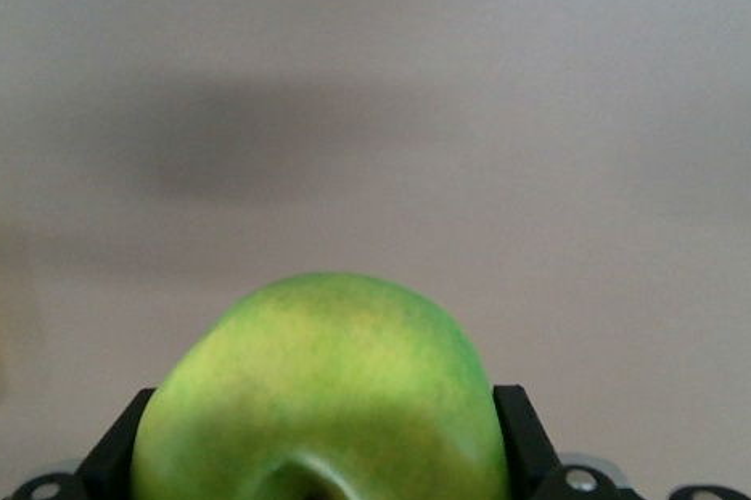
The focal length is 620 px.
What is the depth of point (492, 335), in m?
0.447
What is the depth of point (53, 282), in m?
0.456
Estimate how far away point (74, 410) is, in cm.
51.0
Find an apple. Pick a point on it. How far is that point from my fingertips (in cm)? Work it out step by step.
Where the fingertips would meet: at (332, 404), depth ~ 16.4 cm
Apple: at (325, 431), depth ~ 11.3 cm
Ahead = object depth - fingertip depth = 11.3 - 16.4 = -5.1 cm
Right of the fingertips ~ 0.2 cm
Down from the fingertips ~ -1.3 cm
Total distance = sqrt(ahead**2 + right**2 + down**2) = sqrt((-5.1)**2 + 0.2**2 + (-1.3)**2) = 5.3 cm
